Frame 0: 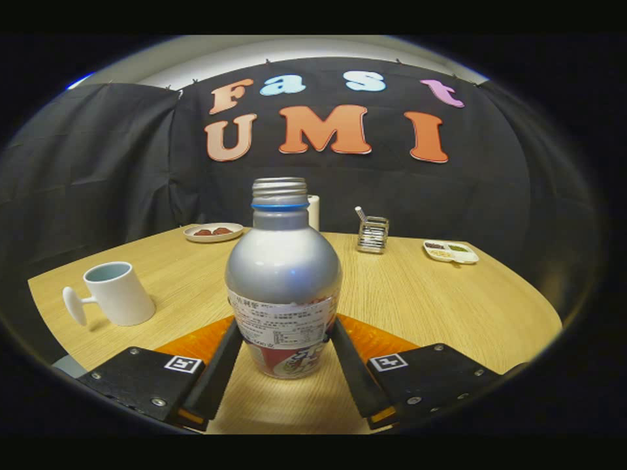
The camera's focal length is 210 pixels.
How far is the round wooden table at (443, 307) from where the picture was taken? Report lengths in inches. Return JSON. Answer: {"estimate_in": 11}
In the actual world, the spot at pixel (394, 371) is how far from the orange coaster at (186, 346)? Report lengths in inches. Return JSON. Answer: {"estimate_in": 4}
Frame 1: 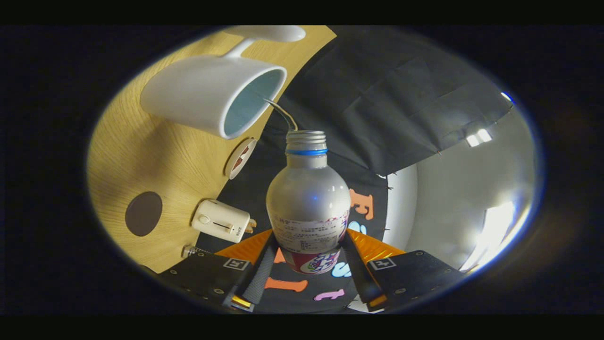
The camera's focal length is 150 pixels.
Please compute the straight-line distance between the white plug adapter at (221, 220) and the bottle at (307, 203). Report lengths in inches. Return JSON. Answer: {"estimate_in": 18}
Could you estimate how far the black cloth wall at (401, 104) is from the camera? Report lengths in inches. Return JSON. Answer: {"estimate_in": 26}
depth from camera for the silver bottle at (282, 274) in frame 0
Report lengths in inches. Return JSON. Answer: {"estimate_in": 4}
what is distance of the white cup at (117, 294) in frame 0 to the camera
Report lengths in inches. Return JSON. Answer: {"estimate_in": 6}
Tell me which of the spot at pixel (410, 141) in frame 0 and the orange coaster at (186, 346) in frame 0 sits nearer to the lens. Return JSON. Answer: {"estimate": "orange coaster at (186, 346) in frame 0"}
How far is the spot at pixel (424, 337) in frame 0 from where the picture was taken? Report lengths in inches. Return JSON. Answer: {"estimate_in": 8}
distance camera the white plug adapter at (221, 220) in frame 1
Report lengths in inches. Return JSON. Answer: {"estimate_in": 16}
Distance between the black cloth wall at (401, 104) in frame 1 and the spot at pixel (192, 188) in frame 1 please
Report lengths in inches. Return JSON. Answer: {"estimate_in": 40}
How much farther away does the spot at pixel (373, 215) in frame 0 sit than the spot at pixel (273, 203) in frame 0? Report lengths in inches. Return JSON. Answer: {"estimate_in": 30}
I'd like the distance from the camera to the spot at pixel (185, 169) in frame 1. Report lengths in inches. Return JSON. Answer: {"estimate_in": 8}
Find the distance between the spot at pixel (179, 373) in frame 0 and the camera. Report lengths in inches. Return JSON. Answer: {"estimate_in": 2}
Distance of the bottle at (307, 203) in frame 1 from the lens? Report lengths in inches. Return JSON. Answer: {"estimate_in": 4}
